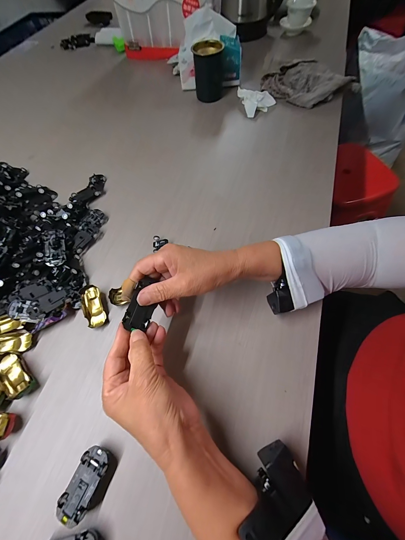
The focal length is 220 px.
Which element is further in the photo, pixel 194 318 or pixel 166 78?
pixel 166 78

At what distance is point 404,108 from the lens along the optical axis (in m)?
0.838

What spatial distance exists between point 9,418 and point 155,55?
98.9 centimetres

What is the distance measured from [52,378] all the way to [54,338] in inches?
2.16

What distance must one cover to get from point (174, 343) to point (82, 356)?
13.7 cm

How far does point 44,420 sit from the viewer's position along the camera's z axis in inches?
11.32

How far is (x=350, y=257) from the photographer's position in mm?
291

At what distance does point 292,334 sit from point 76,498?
30.8cm

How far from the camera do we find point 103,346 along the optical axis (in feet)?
1.061

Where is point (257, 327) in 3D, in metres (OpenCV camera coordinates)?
(0.078, 0.082, 0.314)

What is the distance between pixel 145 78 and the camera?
63.2 cm

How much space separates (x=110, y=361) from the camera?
0.240 m

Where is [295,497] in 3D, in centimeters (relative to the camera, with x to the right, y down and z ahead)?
(8.8, 21.5, 20.9)

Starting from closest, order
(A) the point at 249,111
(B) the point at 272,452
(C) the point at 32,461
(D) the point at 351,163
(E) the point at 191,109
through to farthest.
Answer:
(B) the point at 272,452 < (C) the point at 32,461 < (A) the point at 249,111 < (E) the point at 191,109 < (D) the point at 351,163

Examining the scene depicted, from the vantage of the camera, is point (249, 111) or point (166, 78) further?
point (166, 78)

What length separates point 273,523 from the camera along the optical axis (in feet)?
0.612

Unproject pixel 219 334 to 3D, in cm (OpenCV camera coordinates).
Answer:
(2.5, 9.3, 31.5)

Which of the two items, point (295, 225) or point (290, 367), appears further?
point (295, 225)

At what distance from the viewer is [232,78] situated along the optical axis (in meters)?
0.587

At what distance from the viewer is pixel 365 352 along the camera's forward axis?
0.344 m

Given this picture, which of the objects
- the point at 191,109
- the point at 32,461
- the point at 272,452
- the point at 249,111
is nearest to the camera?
the point at 272,452

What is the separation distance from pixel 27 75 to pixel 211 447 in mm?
1294

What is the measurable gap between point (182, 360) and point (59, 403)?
173 millimetres
